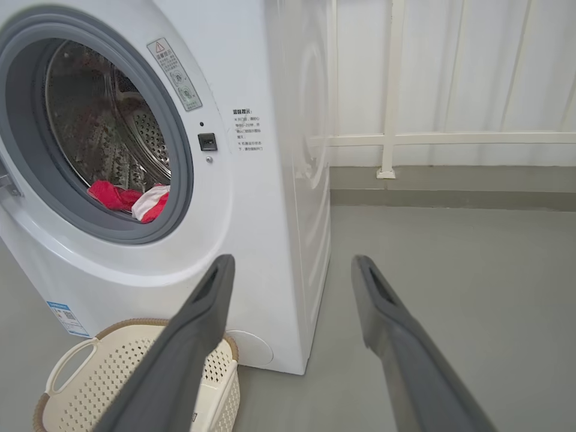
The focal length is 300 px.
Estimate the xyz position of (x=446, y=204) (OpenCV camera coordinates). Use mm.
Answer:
(602, -41, 1130)

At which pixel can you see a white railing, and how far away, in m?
(470, 138), 1.152 m

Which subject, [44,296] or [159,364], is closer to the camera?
[159,364]

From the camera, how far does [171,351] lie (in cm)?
6.6

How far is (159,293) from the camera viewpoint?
51.5 cm

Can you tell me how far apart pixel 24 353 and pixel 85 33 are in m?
0.77

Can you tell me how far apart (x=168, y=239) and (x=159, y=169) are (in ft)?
1.37

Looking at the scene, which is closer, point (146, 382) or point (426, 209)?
point (146, 382)

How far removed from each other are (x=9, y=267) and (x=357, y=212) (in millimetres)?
1344

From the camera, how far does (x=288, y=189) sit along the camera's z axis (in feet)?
1.27

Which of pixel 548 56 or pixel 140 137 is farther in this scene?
pixel 548 56

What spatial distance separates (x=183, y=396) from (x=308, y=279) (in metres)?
0.50

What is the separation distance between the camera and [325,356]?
1.989 feet

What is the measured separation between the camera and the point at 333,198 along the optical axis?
1.23 m

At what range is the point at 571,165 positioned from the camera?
1.18m

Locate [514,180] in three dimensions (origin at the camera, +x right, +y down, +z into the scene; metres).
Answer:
(0.859, -0.133, 1.121)

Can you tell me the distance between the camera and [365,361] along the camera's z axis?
1.916 feet

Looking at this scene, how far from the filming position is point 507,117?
112.2cm
